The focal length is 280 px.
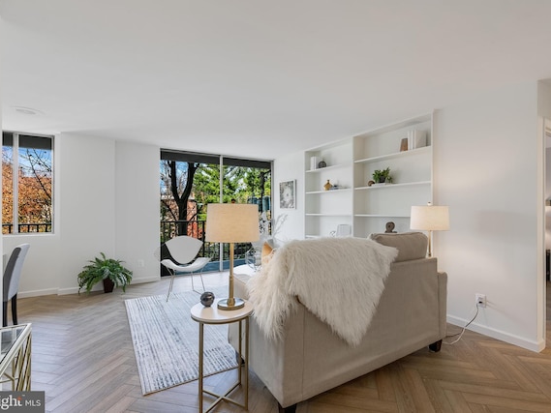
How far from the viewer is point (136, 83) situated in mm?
2594

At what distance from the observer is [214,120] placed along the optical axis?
142 inches

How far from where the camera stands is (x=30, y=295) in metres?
4.25

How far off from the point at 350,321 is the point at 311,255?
51cm

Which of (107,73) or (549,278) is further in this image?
(549,278)

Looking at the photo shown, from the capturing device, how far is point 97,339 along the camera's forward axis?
9.08 feet

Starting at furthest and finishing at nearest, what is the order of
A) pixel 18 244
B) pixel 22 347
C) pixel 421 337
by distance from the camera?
pixel 18 244 → pixel 421 337 → pixel 22 347

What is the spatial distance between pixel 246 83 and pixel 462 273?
288cm

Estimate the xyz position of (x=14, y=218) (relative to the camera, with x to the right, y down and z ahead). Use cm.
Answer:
(-383, 17, 434)

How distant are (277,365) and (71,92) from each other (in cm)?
304

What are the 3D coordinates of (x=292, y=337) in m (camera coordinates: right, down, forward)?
(0.10, 0.74, 1.61)

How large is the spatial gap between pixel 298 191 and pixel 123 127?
123 inches

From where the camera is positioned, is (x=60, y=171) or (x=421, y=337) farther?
(x=60, y=171)

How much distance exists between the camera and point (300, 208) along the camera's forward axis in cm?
557

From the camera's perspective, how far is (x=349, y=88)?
8.60 ft

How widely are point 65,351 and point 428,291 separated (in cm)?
313

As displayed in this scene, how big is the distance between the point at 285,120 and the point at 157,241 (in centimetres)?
321

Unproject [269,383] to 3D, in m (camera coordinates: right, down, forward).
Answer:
(-0.03, 1.07, 1.71)

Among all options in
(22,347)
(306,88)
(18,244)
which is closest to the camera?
(22,347)

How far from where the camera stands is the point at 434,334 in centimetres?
231

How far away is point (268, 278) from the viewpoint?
1.73m

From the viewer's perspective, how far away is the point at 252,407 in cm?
176

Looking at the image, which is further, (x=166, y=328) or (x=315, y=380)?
(x=166, y=328)
